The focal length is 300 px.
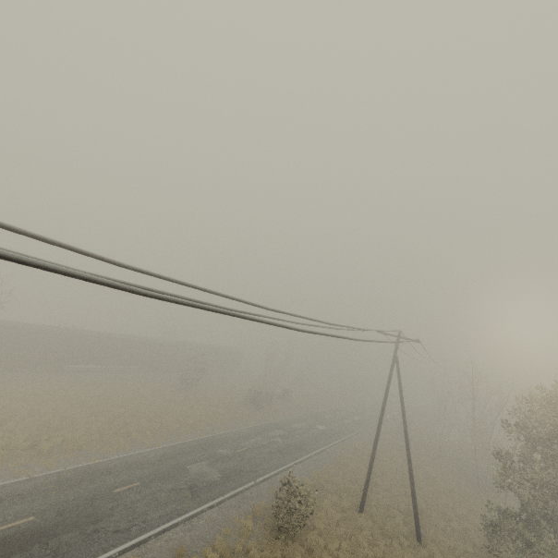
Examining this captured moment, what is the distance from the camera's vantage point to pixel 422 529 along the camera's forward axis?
18.7 metres

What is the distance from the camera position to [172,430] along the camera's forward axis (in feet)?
84.9

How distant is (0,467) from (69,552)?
27.6ft

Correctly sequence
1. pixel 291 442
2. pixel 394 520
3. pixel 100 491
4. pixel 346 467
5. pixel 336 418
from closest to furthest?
pixel 100 491, pixel 394 520, pixel 346 467, pixel 291 442, pixel 336 418

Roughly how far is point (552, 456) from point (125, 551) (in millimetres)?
19666

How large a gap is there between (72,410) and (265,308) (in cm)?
2639

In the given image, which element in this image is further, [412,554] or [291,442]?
[291,442]

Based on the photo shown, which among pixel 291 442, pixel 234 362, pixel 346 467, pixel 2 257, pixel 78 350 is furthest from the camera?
pixel 234 362

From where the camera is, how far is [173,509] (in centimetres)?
1552

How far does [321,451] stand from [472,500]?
13.0 meters

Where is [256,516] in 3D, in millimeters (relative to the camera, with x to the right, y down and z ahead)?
(-1288, 13565, 16705)

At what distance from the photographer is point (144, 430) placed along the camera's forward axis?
2444 cm

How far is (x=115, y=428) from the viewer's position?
77.8ft

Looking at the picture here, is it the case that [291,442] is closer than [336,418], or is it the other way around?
[291,442]

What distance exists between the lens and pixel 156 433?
2439cm

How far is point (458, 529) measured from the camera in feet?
65.7

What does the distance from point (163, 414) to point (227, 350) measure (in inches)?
1133

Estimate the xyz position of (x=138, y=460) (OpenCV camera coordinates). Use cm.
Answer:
(-934, 1212, 1954)

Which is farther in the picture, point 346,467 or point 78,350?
point 78,350
